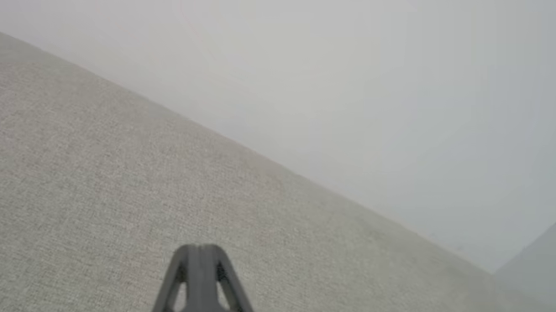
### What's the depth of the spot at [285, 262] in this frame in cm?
around 32.5 cm

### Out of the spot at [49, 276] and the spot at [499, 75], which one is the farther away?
the spot at [499, 75]

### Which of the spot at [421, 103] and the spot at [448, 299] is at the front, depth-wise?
the spot at [448, 299]

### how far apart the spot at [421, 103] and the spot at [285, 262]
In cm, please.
around 45.3 cm

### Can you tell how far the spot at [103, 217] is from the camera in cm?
around 25.8 cm

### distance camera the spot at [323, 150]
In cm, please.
around 70.8 cm

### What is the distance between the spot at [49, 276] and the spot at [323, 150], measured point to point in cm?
around 54.6 cm

